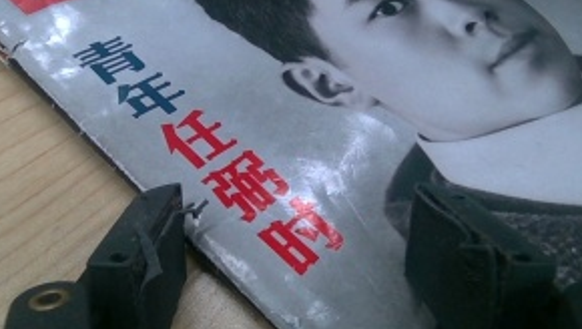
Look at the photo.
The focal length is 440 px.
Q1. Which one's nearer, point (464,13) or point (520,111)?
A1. point (520,111)

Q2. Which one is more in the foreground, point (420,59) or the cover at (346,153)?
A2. cover at (346,153)

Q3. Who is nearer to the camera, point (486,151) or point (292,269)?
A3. point (292,269)

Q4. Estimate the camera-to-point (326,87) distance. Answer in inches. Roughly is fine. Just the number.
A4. 5

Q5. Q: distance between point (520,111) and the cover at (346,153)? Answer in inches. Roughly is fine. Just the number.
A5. 2

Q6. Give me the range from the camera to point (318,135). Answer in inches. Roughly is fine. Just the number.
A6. 4

